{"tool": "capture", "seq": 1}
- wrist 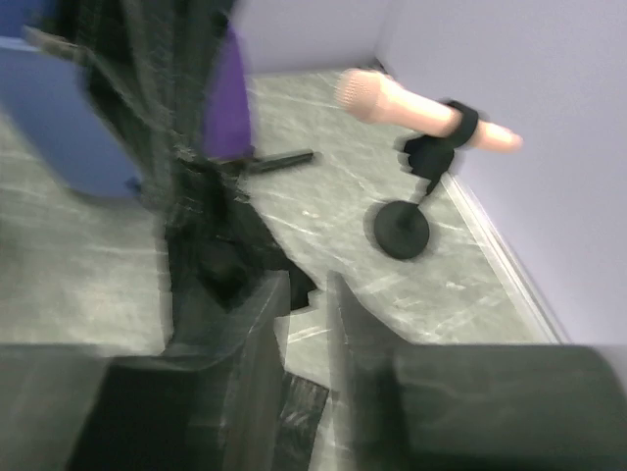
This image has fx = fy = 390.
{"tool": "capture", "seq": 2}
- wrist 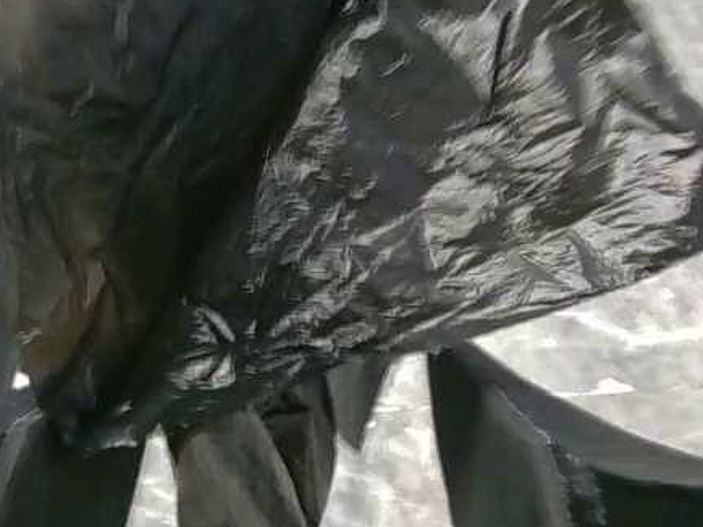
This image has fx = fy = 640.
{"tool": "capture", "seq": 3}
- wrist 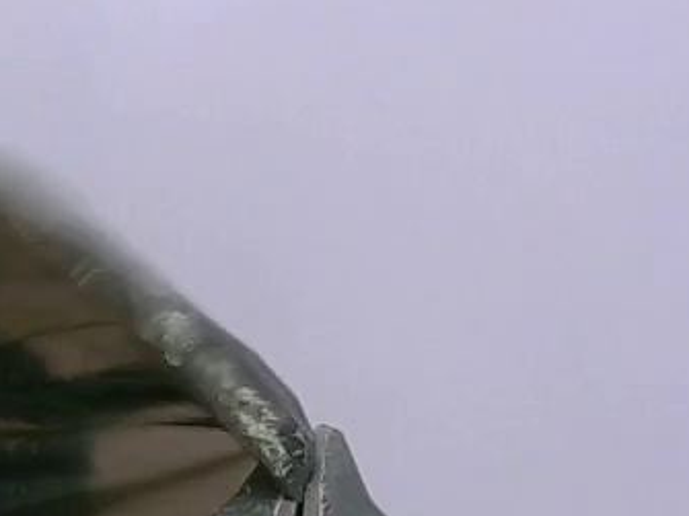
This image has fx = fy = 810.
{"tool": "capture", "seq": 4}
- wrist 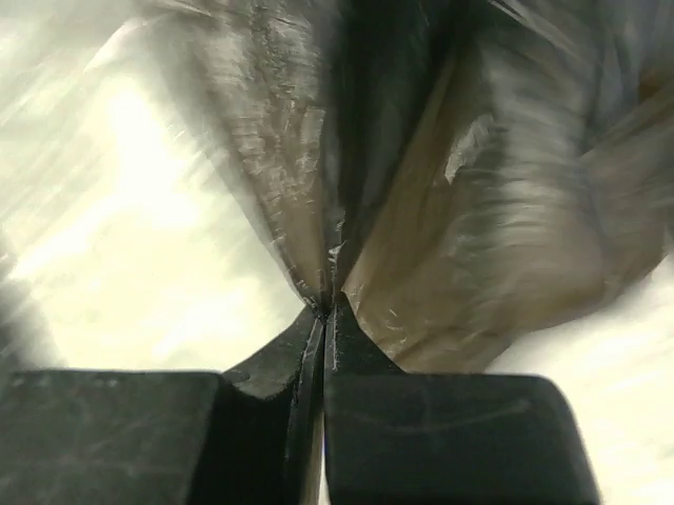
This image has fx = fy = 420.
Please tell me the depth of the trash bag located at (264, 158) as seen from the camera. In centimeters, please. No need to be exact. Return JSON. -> {"value_cm": 25}
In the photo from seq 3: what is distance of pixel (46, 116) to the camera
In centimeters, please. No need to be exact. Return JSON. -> {"value_cm": 67}
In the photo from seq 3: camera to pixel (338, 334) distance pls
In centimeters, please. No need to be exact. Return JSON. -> {"value_cm": 57}
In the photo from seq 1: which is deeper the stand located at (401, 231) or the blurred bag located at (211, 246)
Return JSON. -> {"value": "stand"}
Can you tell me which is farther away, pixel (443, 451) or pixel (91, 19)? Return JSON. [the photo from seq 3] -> {"value": "pixel (91, 19)"}
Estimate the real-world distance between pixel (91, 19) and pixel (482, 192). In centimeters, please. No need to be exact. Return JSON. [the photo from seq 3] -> {"value_cm": 34}
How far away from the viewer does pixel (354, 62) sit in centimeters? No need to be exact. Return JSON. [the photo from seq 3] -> {"value_cm": 55}
